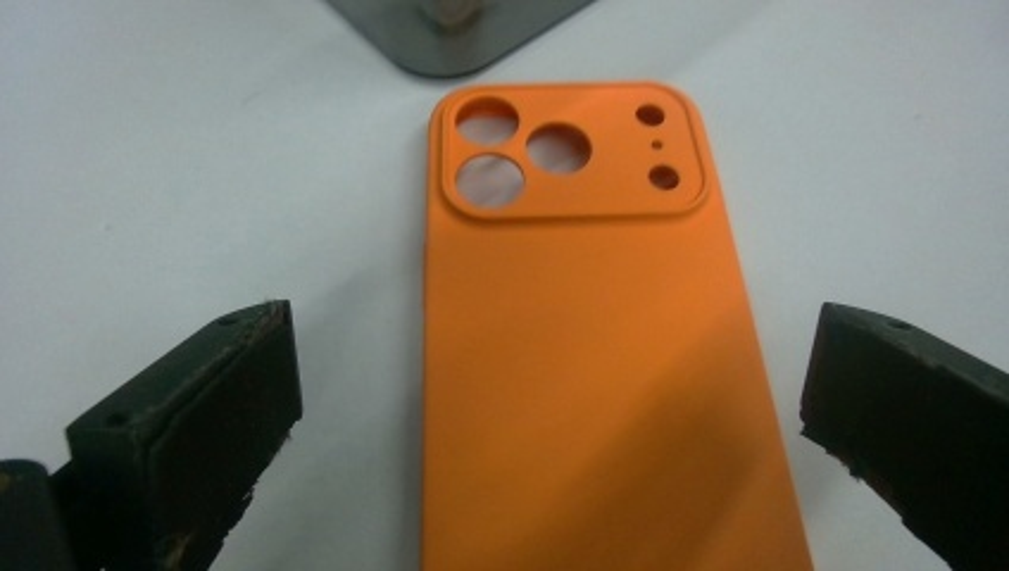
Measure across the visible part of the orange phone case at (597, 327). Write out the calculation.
Physical span ~ 7.2 cm
Endpoints: (427, 327), (753, 327)
Apparent span = 753 - 427 = 326 px
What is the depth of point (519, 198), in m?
0.124
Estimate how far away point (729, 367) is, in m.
0.110
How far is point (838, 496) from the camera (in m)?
0.110
